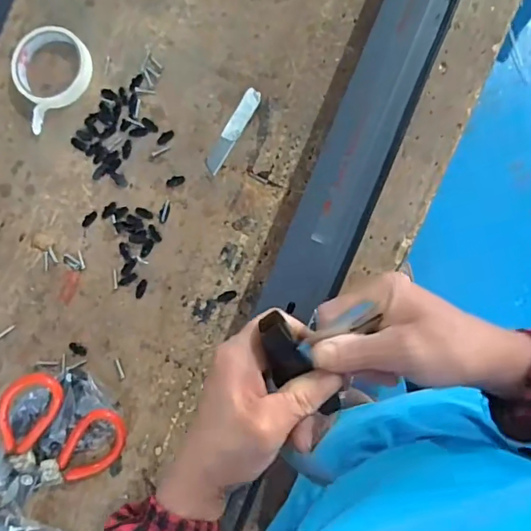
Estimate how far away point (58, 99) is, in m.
0.543
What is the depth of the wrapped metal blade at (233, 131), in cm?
53.6
